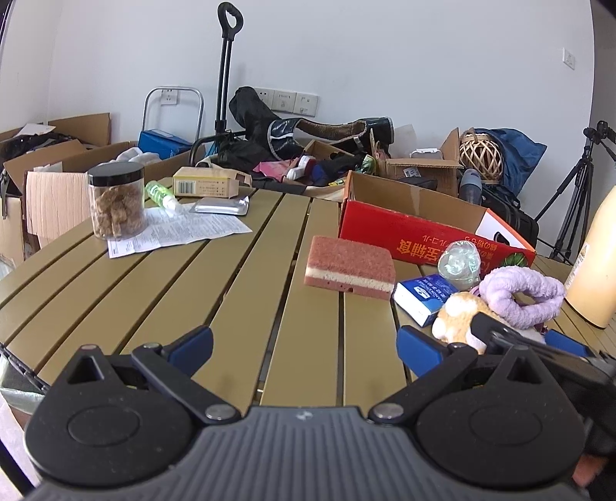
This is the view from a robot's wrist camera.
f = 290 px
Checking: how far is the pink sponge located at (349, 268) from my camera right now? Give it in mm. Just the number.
306
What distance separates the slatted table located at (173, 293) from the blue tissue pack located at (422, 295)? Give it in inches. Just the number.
10
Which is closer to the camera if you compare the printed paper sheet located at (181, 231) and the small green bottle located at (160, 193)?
printed paper sheet
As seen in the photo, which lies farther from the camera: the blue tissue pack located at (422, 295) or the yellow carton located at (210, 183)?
yellow carton
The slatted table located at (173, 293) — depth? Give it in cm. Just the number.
27
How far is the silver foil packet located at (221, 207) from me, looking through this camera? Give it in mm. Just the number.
463
